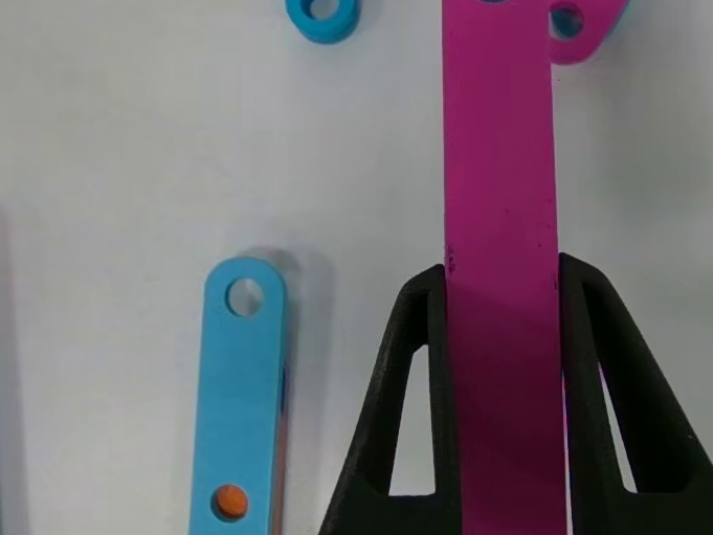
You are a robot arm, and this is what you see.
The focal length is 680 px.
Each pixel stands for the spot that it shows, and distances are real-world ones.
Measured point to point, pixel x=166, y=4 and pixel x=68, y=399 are 10.8 centimetres apart.
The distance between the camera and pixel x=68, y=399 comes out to 19.0 centimetres.
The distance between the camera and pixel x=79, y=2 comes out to 20.0 centimetres.
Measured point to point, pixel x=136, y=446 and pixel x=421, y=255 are 9.0 centimetres apart.
